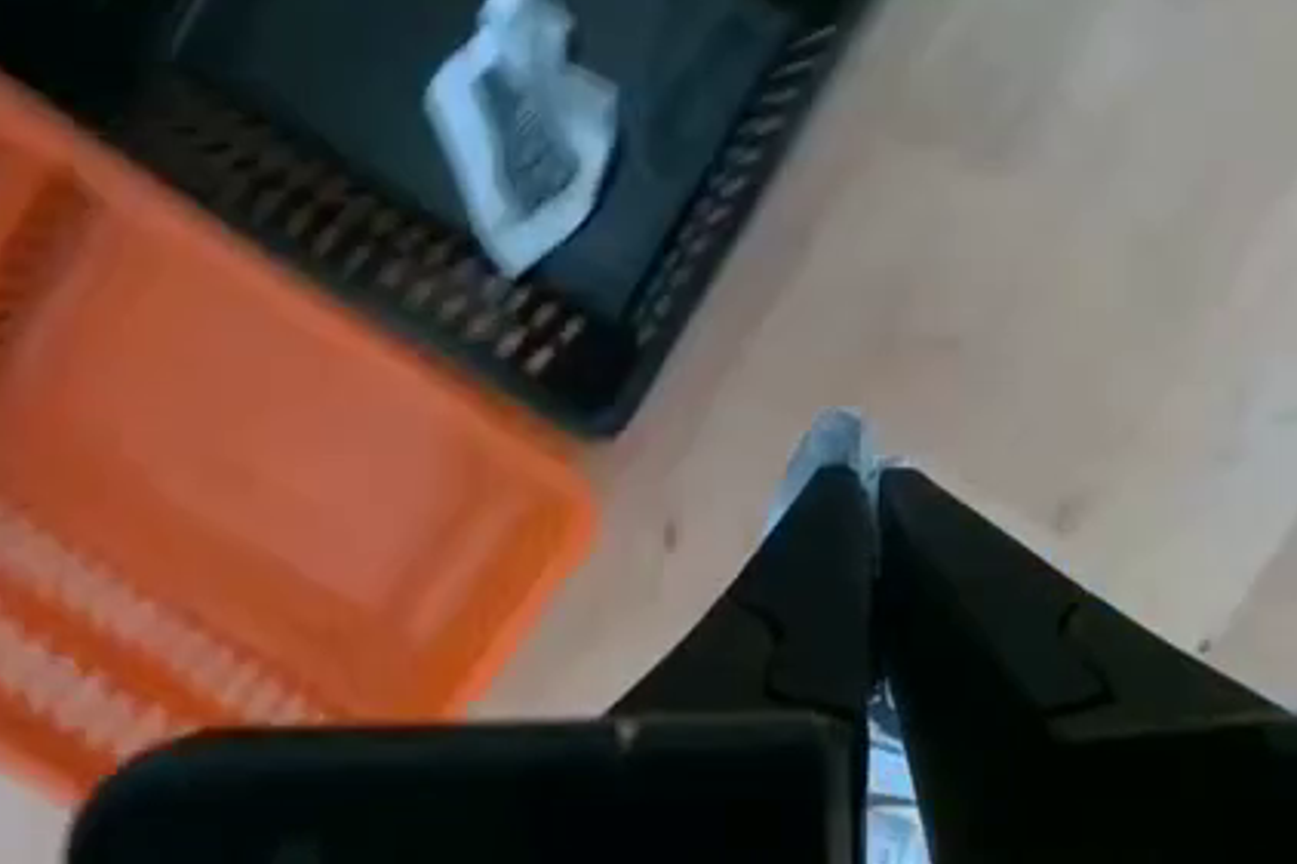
Prompt: From the camera's view, does the orange bin @ (164, 518) sit to the right or to the left of the small white packet?
Response: left

Prompt: Does the small white packet come in narrower than 0.08 m? Return a boolean.
Response: true

Prompt: To put the small white packet at the orange bin @ (164, 518), which way in the frame must it move? Answer with up or down.
Response: down

